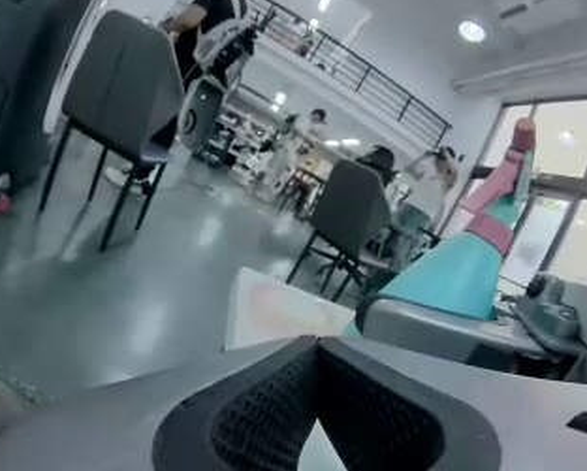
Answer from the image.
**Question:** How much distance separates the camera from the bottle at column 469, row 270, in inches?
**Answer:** Roughly 5.9 inches from the viewpoint.

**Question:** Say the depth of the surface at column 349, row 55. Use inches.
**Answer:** Looks like 191.5 inches.

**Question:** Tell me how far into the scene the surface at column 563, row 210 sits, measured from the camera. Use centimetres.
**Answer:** About 320.9 centimetres from the camera.

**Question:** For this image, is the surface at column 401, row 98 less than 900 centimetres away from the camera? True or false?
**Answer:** True.

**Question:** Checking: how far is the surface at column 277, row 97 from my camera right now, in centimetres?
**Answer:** Roughly 495.3 centimetres from the viewpoint.

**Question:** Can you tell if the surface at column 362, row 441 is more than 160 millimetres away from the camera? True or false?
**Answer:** False.

